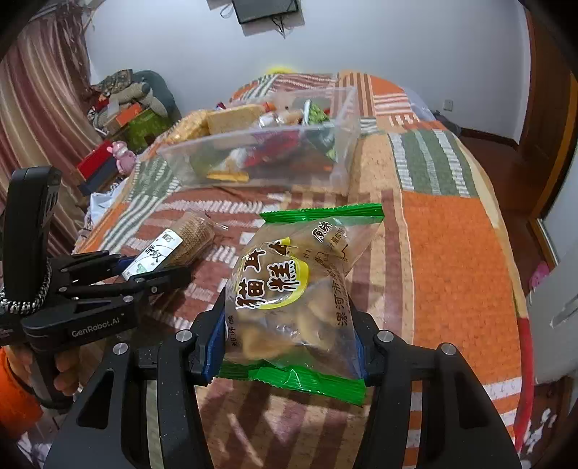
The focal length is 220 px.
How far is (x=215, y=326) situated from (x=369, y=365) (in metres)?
0.061

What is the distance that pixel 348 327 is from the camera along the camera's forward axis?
0.274 ft

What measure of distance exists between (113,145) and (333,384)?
1305 mm

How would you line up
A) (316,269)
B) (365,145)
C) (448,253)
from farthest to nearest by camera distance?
(365,145) > (448,253) > (316,269)

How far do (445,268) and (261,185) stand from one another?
0.209m

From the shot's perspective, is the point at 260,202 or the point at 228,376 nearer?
the point at 228,376

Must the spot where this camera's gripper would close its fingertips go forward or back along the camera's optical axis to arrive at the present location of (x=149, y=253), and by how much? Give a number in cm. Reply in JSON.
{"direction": "forward", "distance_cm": 3.0}

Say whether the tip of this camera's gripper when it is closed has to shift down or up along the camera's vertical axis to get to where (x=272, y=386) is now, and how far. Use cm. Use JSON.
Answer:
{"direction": "down", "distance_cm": 5.0}

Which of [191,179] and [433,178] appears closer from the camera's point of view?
[433,178]

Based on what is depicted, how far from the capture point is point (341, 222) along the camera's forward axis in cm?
11.7

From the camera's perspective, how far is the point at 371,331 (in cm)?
8.0

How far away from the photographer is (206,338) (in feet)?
0.249

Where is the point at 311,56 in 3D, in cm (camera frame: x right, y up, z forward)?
(19.1, 121.4, 110.0)

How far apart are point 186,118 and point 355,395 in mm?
360

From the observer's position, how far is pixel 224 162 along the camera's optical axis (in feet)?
0.802

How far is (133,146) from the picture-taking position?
128.8cm

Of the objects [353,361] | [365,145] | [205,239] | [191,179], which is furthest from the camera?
[191,179]

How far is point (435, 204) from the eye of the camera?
18.2 cm

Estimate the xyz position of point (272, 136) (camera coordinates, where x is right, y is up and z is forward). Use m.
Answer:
(-0.010, 0.096, 0.191)

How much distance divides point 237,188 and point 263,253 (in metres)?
0.184

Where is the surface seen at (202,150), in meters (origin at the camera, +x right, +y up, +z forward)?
(-0.095, 0.105, 0.237)

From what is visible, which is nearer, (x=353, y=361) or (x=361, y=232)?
(x=353, y=361)

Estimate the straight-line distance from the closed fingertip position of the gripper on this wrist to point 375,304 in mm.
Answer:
60

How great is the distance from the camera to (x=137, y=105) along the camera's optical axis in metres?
1.204

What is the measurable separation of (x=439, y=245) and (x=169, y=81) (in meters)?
1.995

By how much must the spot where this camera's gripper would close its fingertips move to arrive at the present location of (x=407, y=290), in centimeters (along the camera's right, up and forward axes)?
(8.4, 0.2, 0.3)

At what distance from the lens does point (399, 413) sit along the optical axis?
40 mm
